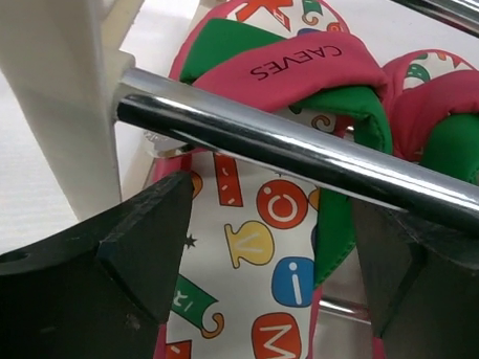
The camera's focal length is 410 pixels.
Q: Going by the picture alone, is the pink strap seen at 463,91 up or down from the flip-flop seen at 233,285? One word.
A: Up.
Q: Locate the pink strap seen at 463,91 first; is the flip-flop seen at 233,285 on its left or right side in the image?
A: Left.
